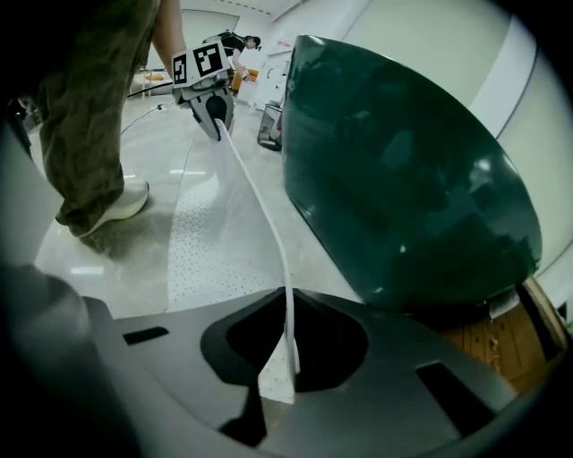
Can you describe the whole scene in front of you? A thin white sheet with a dotted pattern is stretched between your gripper in the foreground and another gripper bearing black-and-white square tags. A large, glossy dark green object stands on the right, and someone in dark trousers and light shoes stands on the left. Behind them is a bright room with a shiny pale floor and another person in the background.
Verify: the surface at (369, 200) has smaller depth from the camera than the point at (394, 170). no
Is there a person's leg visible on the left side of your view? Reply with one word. Yes
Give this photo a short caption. Two grippers holding a white sheet
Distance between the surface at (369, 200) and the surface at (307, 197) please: approximately 240 millimetres
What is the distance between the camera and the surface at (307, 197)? approximately 508 millimetres
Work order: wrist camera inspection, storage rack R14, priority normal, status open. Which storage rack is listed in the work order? The work order lists storage rack R14.
